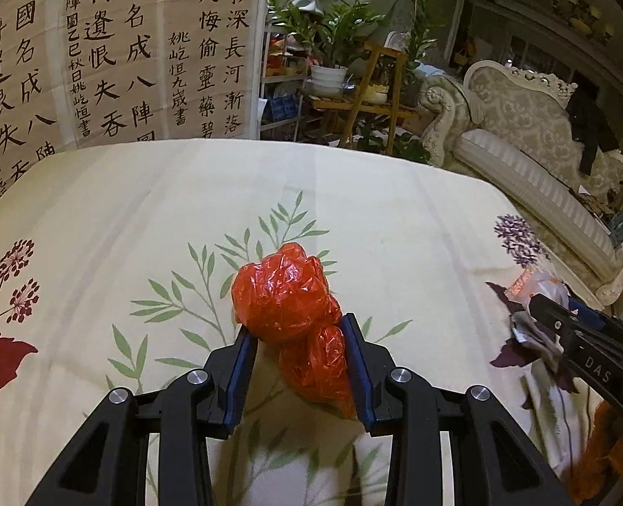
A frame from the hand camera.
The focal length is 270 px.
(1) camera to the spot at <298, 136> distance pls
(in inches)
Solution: 56 in
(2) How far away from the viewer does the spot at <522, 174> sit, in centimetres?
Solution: 108 cm
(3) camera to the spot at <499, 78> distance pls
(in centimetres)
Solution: 135 cm
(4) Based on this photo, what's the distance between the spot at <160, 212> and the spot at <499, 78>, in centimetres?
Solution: 231 cm
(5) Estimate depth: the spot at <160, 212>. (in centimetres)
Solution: 20 cm
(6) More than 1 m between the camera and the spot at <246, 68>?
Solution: no
